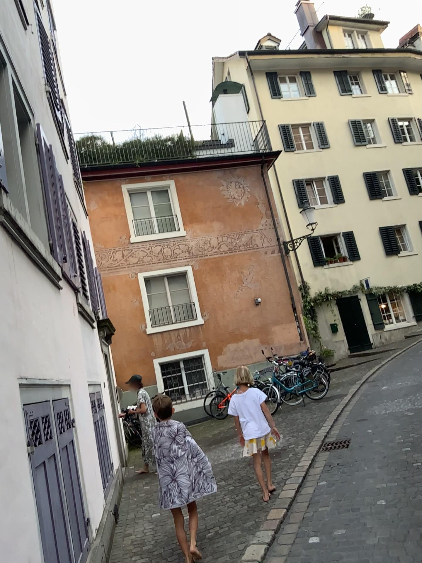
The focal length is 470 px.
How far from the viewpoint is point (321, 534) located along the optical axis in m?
3.59

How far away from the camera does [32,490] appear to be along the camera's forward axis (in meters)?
2.26

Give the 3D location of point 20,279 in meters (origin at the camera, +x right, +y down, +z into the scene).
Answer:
(-1.07, 0.00, 2.62)

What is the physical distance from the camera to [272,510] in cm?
421

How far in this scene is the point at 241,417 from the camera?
473cm

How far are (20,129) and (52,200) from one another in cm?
75

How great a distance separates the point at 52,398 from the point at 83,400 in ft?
5.61

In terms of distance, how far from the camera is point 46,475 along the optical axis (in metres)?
2.63

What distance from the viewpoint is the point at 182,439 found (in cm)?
367

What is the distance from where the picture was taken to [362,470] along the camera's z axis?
15.4 ft

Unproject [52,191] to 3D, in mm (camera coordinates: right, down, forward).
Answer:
(-1473, -820, 4352)

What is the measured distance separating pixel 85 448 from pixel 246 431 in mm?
1547

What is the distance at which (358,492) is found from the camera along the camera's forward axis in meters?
4.20

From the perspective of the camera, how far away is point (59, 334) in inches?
147

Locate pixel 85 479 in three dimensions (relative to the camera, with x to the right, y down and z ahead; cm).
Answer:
(-108, 171, 403)
